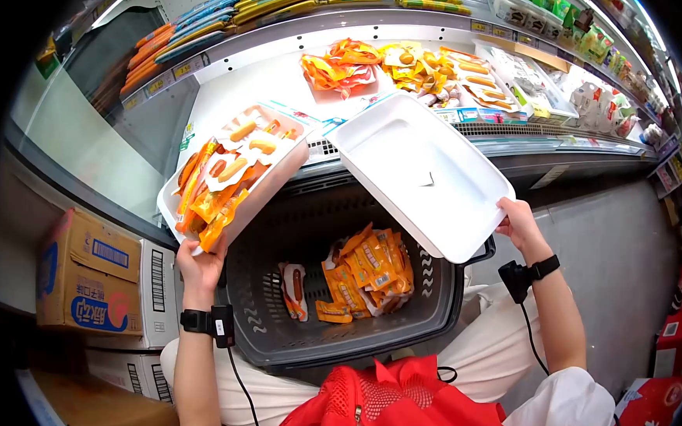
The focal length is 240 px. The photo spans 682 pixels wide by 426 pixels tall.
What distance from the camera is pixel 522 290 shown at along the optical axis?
28.7cm

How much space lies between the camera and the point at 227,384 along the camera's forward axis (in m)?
0.283

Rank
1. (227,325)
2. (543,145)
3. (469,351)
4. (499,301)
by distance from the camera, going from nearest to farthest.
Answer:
(227,325)
(469,351)
(499,301)
(543,145)

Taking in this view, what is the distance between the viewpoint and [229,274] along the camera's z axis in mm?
477

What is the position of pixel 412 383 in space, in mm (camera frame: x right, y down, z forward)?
(120, 288, 318)

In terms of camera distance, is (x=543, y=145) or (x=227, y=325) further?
(x=543, y=145)

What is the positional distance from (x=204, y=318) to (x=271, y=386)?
165 mm

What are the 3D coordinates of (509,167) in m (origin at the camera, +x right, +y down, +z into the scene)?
(0.511, -0.156, 0.596)

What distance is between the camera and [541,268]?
10.37 inches

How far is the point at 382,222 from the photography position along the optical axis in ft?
2.271

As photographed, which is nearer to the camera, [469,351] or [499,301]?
[469,351]

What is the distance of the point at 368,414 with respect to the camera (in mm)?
250

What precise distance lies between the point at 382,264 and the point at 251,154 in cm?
42.1

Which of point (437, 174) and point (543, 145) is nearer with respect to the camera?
point (437, 174)

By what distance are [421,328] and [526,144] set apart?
0.649m

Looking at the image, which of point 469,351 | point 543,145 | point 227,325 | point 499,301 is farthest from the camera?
point 543,145

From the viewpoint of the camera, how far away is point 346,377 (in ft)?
1.052

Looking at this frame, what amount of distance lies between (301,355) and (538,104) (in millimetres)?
940

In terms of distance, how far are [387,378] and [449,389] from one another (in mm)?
121

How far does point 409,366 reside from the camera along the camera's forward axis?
0.374m

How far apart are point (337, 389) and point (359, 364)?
20.1 centimetres

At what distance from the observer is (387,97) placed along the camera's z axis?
45.6cm

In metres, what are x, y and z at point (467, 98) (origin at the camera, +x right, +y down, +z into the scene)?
(0.352, -0.341, 0.565)
